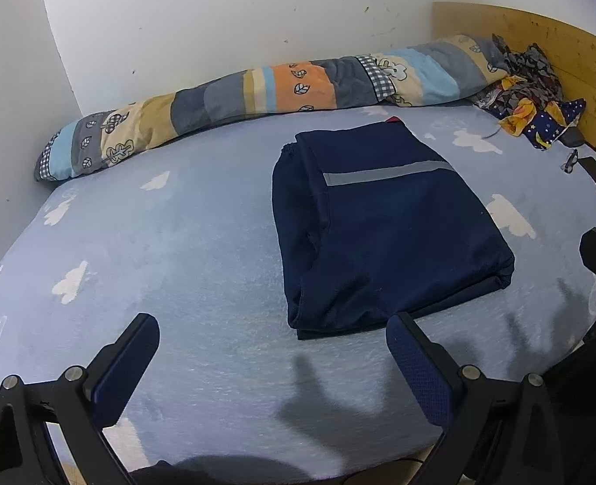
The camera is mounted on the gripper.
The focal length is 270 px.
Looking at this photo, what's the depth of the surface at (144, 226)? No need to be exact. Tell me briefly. The surface at (144, 226) lies at roughly 36 centimeters from the camera.
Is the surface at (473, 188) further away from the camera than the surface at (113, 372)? yes
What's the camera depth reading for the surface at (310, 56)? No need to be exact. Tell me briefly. From where the picture was taken, the surface at (310, 56) is about 102 centimeters away.
